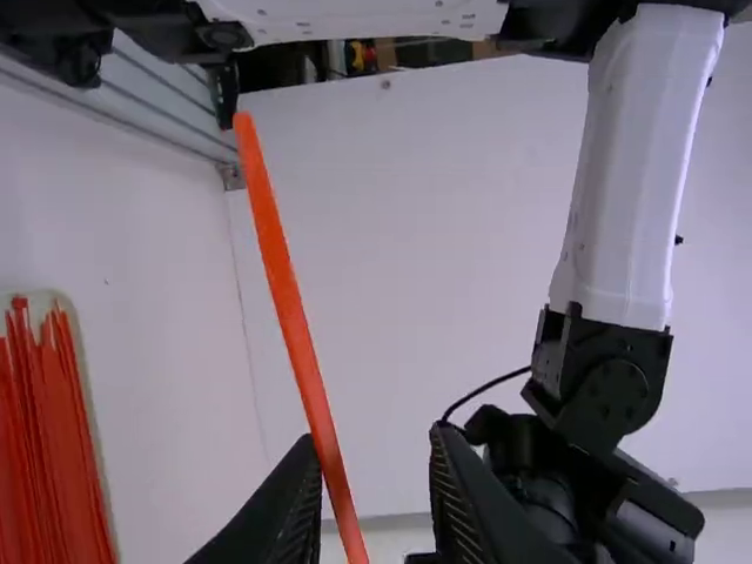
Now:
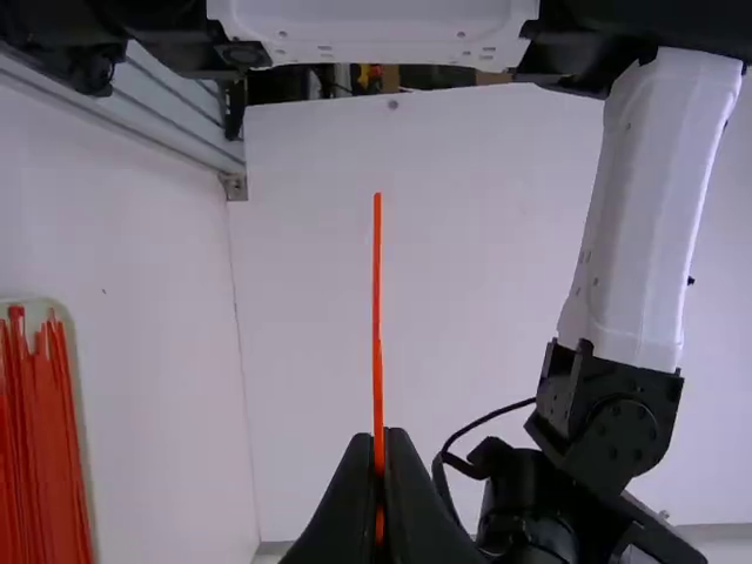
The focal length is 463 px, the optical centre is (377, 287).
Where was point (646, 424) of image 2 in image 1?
[637, 382]
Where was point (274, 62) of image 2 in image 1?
[256, 43]
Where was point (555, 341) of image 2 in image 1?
[547, 307]
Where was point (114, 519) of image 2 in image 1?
[129, 503]
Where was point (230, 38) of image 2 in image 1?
[210, 19]
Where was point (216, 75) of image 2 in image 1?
[200, 59]
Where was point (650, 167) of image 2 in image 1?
[635, 128]
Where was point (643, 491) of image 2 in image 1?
[652, 461]
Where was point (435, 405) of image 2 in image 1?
[441, 385]
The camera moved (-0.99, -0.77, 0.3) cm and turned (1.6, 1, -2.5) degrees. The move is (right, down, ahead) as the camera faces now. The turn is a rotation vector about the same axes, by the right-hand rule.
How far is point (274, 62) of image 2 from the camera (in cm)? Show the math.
Match in image 1: (256, 43)
Lens distortion: small
Without the rotation = (256, 43) rotated by (-1.6, -1, 2.5) degrees = (260, 53)
Disparity in x = 260 - 274 = -14 px
Pixels from centre = 260 - 377 = -117 px
Depth = (focal length × move right - pixels from centre × move ahead) / disparity = (463 × (-0.99) - (-117) × 0.3) / (-14) = (-458.37 - (-35.1)) / (-14) = -423.27 / (-14) = 30.2 cm
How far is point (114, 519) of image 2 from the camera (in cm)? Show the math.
Match in image 1: (129, 503)
Lens distortion: small
Without the rotation = (129, 503) rotated by (-1.6, -1, 2.5) degrees = (105, 510)
Disparity in x = 105 - 114 = -9 px, too small to triangulate
Depth ≈ 43.6 cm
